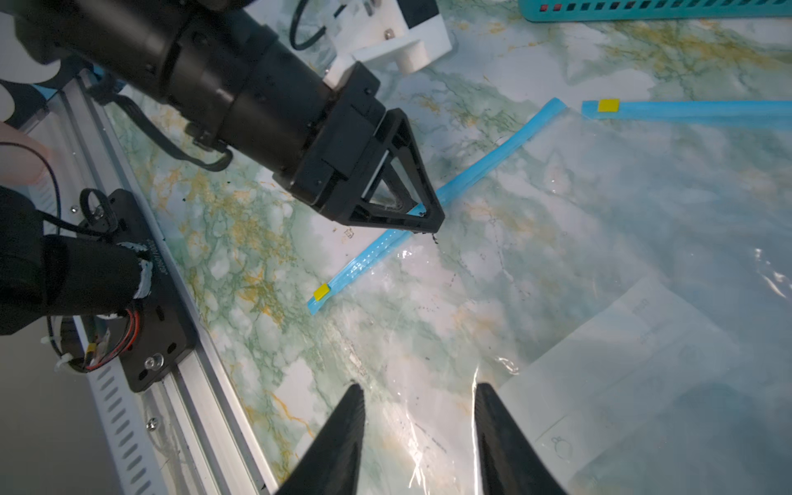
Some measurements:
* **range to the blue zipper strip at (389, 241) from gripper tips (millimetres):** 153
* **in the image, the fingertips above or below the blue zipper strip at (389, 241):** below
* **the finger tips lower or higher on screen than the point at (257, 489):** higher
